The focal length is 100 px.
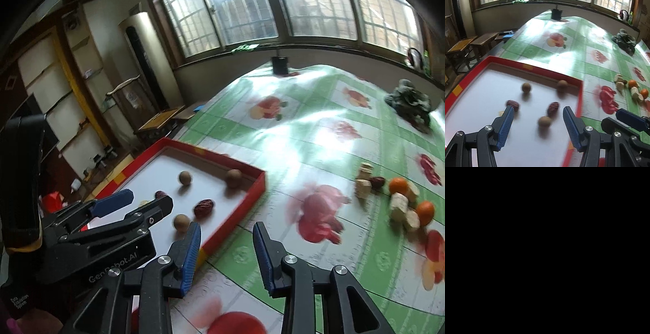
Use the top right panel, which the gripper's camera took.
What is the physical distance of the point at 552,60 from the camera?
0.307 metres

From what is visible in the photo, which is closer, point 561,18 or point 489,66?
point 489,66

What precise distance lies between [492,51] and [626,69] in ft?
1.696

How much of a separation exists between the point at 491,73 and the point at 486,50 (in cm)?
127.9

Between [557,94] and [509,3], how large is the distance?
149.8 centimetres

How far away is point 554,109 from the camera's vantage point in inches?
6.98

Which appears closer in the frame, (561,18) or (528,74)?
(528,74)

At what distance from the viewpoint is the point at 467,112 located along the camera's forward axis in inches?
6.28

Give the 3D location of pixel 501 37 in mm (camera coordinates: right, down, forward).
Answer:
(-529, -548, 1047)

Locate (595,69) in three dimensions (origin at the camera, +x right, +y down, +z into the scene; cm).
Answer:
(14.9, -4.2, 29.3)

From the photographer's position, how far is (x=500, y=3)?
1134 mm

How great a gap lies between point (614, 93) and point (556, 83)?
16.2 centimetres

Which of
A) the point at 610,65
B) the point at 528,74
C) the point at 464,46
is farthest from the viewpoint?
the point at 464,46

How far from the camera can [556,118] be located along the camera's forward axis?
0.179 metres

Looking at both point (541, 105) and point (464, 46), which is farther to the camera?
point (464, 46)

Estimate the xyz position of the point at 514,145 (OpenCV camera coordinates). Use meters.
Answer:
(-0.050, 0.099, 0.137)

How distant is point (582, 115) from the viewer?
19.1 centimetres

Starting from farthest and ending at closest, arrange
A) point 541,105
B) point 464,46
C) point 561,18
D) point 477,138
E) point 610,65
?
point 464,46 → point 561,18 → point 610,65 → point 541,105 → point 477,138

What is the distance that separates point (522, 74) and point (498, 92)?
7.3cm

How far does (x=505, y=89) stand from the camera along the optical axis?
0.211 metres

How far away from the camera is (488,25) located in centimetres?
131.1

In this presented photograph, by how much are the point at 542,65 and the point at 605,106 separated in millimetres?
199

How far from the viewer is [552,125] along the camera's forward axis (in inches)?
6.70
